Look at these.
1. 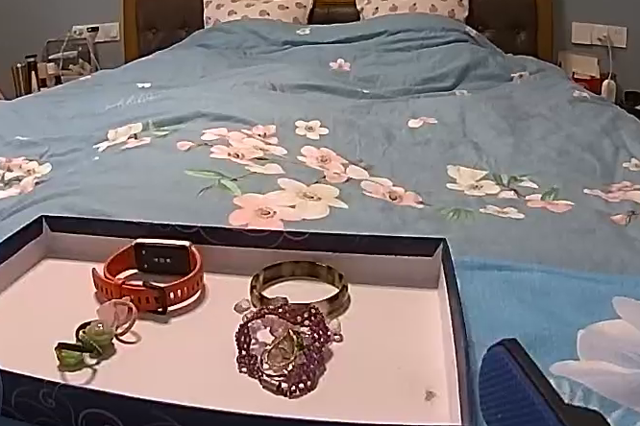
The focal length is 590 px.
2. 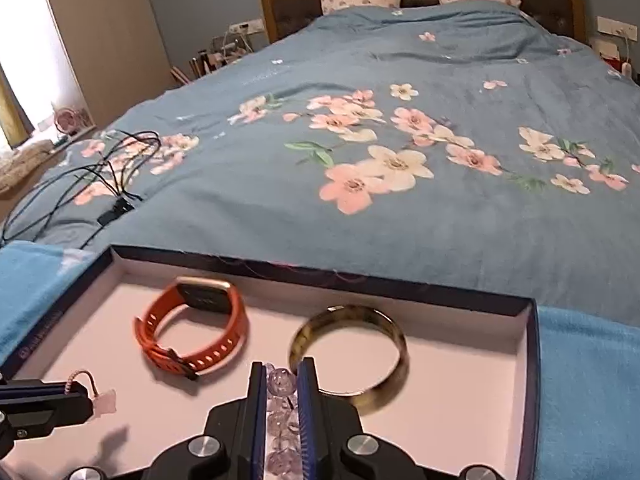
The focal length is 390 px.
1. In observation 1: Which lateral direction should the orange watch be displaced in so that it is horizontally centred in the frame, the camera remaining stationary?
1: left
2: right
2: right
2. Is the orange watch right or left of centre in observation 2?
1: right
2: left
2: left
